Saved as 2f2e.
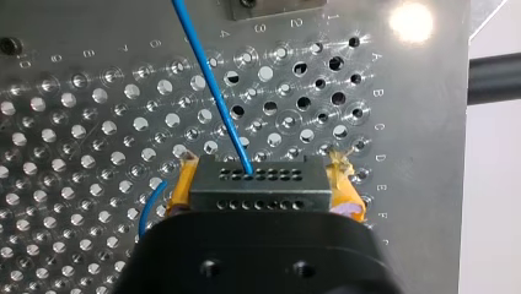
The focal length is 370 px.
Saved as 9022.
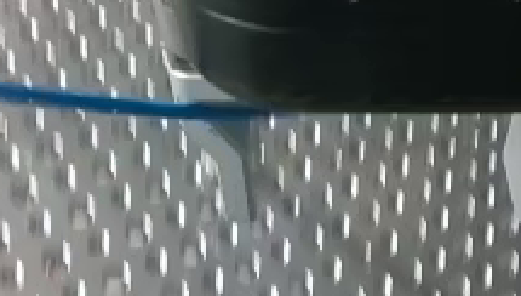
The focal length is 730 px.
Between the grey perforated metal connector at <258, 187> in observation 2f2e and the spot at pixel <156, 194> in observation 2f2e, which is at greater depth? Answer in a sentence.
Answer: Given the grey perforated metal connector at <258, 187> in observation 2f2e and the spot at pixel <156, 194> in observation 2f2e, the farther one from the lens is the spot at pixel <156, 194> in observation 2f2e.
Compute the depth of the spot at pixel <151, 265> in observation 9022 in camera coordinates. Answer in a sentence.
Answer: From the lens, the spot at pixel <151, 265> in observation 9022 is about 9.9 inches away.
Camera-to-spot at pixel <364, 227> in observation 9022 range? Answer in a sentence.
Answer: The spot at pixel <364, 227> in observation 9022 lies at roughly 11.0 inches from the camera.
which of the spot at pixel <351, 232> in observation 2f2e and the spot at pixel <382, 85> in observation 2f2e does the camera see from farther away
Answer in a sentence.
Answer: Between the spot at pixel <382, 85> in observation 2f2e and the spot at pixel <351, 232> in observation 2f2e, the one that lies farther from the camera is the spot at pixel <382, 85> in observation 2f2e.
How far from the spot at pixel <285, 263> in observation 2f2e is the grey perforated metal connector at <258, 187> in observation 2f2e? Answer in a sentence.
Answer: The vector from the grey perforated metal connector at <258, 187> in observation 2f2e to the spot at pixel <285, 263> in observation 2f2e has a length of 1.4 inches.
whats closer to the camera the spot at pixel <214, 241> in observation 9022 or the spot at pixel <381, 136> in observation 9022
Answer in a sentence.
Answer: Of the spot at pixel <214, 241> in observation 9022 and the spot at pixel <381, 136> in observation 9022, the one in front from the camera's view is the spot at pixel <214, 241> in observation 9022.
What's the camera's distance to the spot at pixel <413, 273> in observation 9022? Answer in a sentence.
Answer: In camera coordinates, the spot at pixel <413, 273> in observation 9022 has a depth of 10.7 inches.
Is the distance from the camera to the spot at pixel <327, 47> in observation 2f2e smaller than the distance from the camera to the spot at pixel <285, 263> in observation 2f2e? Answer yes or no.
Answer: No
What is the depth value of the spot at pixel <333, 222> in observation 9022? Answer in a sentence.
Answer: The distance from the camera to the spot at pixel <333, 222> in observation 9022 is 10.9 inches.
